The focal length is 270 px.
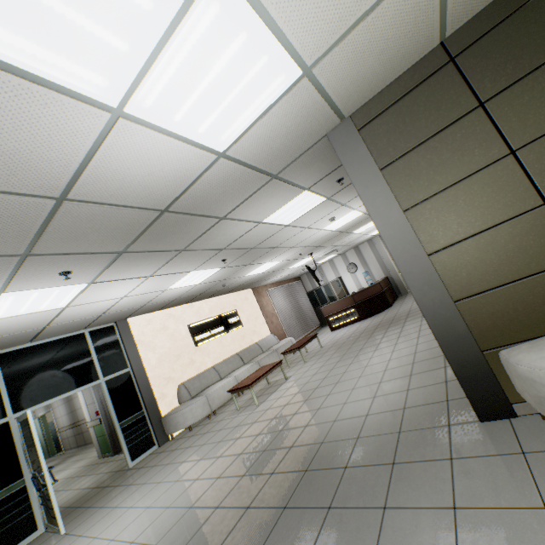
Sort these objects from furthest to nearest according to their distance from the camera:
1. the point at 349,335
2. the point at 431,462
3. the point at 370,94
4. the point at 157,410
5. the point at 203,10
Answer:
the point at 349,335
the point at 157,410
the point at 370,94
the point at 431,462
the point at 203,10

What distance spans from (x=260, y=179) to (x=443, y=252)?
2.17 meters

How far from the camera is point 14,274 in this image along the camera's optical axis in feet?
9.96

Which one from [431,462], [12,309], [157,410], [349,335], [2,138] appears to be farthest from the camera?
[349,335]

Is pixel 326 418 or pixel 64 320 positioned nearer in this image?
pixel 326 418

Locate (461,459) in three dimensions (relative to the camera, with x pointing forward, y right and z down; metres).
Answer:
(2.24, 1.56, 1.54)

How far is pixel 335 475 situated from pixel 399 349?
3.61 metres

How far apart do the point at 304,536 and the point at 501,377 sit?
2.18 meters

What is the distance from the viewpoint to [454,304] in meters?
2.58

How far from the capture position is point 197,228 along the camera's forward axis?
392 cm

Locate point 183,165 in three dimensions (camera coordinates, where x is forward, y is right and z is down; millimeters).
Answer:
(2518, -822, -987)

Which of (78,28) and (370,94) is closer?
(78,28)

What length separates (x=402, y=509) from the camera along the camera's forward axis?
6.68 ft

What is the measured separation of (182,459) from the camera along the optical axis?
5.11 metres

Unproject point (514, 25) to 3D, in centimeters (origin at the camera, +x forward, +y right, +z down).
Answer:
(222, 197, -201)

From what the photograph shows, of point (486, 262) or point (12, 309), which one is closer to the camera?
point (486, 262)

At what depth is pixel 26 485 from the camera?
15.7 feet

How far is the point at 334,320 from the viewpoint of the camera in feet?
40.2

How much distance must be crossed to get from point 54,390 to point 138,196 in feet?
17.8

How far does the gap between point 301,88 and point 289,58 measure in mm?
340

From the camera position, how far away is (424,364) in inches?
174

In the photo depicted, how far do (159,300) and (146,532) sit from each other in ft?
15.2

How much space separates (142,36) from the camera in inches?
56.1
